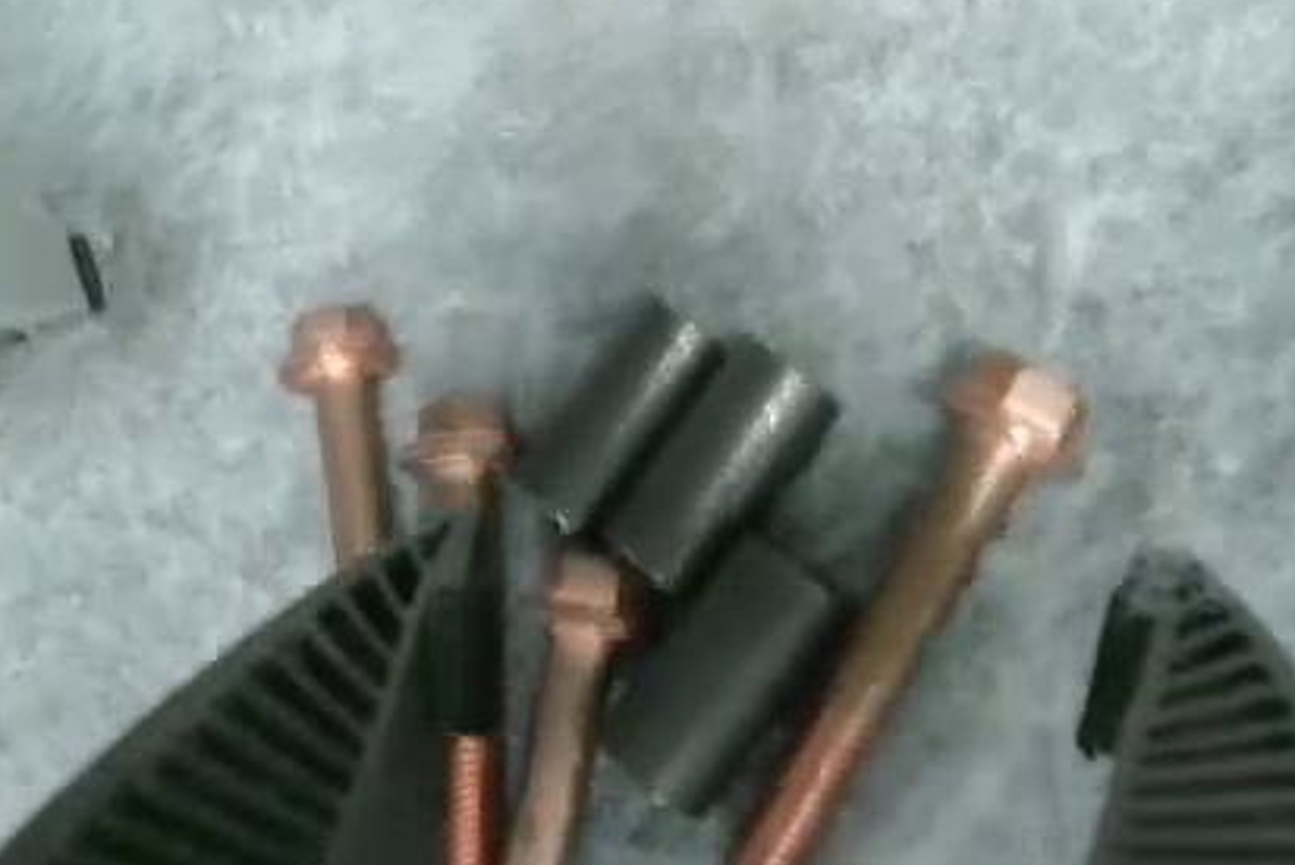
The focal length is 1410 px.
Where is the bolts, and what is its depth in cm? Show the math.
Location: (903, 580)
Opposite edges: (813, 850), (1033, 367)
Apparent size = sqrt((1033 - 813)**2 + (850 - 367)**2) = 531 px
Physical size ~ 6.5 cm
Distance from the camera = focal length * physical size / apparent size = 1410 * 6.5 / 531 = 17.3 cm
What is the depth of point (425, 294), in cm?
23.9
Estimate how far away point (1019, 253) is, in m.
0.190
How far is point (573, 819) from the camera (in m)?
0.189
